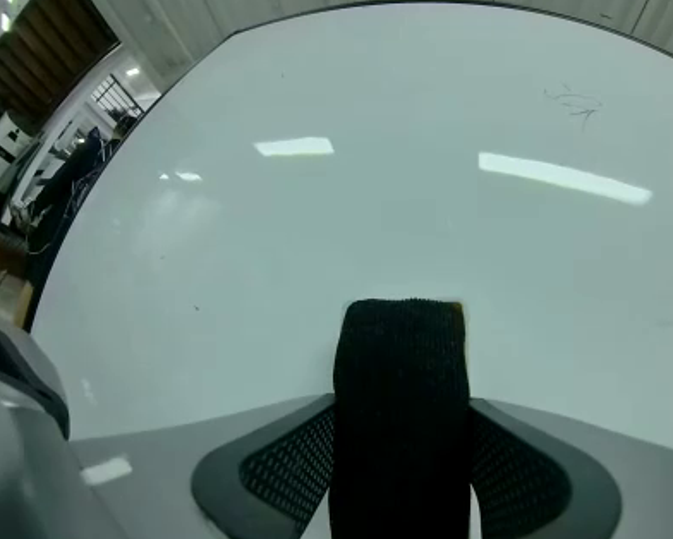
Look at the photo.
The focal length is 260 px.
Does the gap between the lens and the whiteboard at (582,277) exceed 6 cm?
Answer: Yes.
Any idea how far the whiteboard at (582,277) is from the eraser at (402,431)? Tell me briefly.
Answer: About 11.6 cm apart.
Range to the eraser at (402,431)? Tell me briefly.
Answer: I'd estimate 8.2 cm.
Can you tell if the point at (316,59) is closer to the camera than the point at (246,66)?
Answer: Yes.
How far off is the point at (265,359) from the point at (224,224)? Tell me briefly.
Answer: roughly 11.1 cm
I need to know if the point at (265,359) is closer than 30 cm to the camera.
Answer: Yes.
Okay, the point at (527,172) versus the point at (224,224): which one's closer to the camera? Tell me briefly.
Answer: It looks like the point at (527,172) is nearer.
